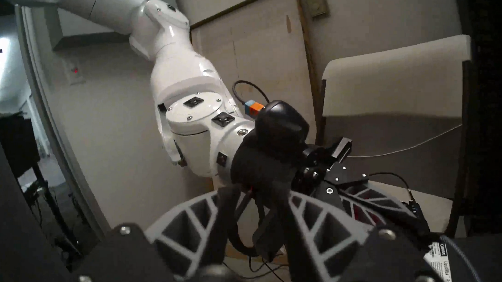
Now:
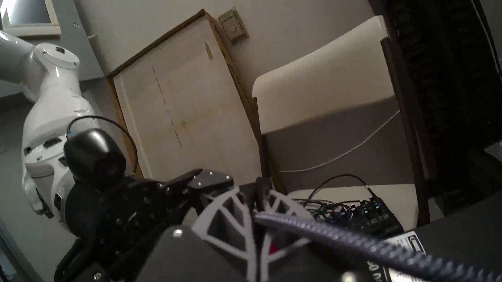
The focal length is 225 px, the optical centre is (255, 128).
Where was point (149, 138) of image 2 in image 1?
hidden
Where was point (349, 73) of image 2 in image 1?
[424, 82]
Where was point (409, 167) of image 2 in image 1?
[453, 184]
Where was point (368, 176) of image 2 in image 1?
[411, 180]
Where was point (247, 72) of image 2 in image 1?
[321, 52]
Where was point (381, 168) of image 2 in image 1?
[424, 175]
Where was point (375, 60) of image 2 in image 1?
[452, 78]
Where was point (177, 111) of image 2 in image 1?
[246, 75]
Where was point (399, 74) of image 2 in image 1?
[470, 98]
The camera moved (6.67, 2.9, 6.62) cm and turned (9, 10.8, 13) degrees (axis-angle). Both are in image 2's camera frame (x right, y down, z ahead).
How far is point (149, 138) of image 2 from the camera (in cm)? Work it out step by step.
In image 1: hidden, so can't triangulate
Depth ≈ 101.3 cm
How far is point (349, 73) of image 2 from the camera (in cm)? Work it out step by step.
In image 1: (424, 82)
Lens distortion: too large to triangulate
Depth ≈ 58.7 cm
